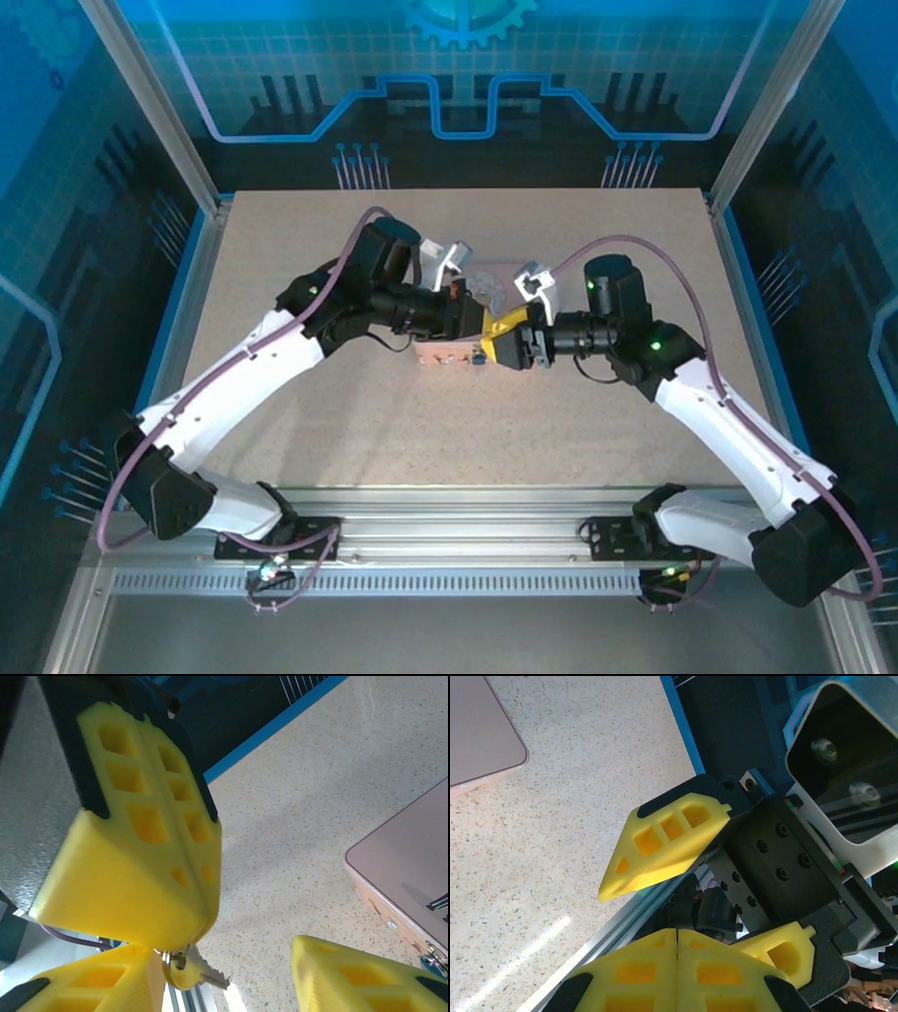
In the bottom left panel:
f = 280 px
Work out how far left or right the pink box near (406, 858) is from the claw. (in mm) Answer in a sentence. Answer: The sideways correction needed to align the end effector with the pink box near (406, 858) is 174 mm right.
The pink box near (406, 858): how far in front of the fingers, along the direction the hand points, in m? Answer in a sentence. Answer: Ignoring sideways offset, the pink box near (406, 858) is ahead of the fingertips along the gripper's pointing direction by 0.164 m.
